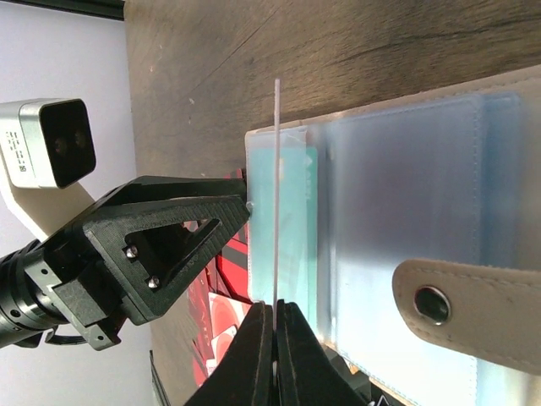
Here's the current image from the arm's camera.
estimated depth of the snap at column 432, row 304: 8.8 centimetres
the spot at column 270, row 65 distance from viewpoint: 18.0 centimetres
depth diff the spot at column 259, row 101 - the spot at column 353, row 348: 5.3 centimetres
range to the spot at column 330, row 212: 14.4 centimetres
